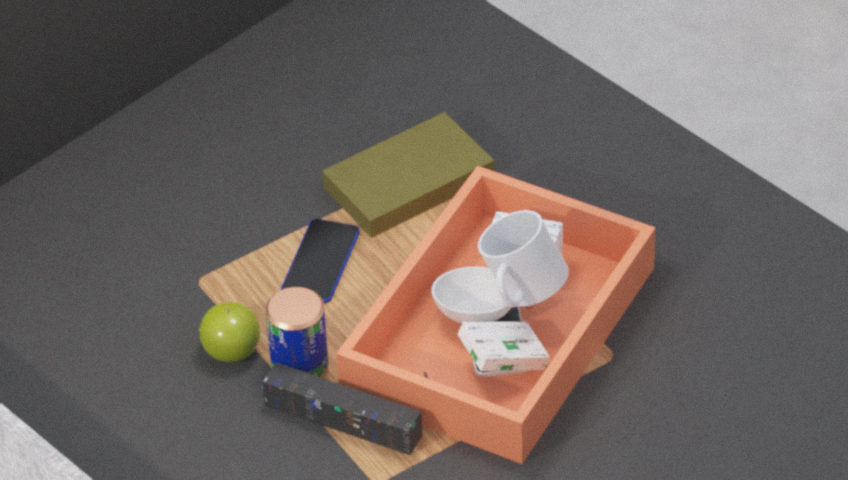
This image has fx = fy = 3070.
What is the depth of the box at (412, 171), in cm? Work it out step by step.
Real size ≈ 20.6 cm
Opposite edges: (341, 206), (474, 141)
Size in the image = √((474 − 341)² + (206 − 141)²) = 148 px
Depth = focal length × real size / size in the image = 3070 × 20.6 / 148 = 427.3 cm
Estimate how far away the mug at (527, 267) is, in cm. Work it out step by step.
Real size ≈ 12.2 cm
Opposite edges: (502, 217), (543, 299)
Size in the image = √((543 − 502)² + (299 − 217)²) = 92 px
Depth = focal length × real size / size in the image = 3070 × 12.2 / 92 = 407.1 cm
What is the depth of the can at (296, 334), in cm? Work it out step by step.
Real size ≈ 10.4 cm
Opposite edges: (293, 287), (299, 369)
Size in the image = √((299 − 293)² + (369 − 287)²) = 82 px
Depth = focal length × real size / size in the image = 3070 × 10.4 / 82 = 389.4 cm
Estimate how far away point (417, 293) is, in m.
3.99
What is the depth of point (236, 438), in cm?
384.5
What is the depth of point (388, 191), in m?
4.10
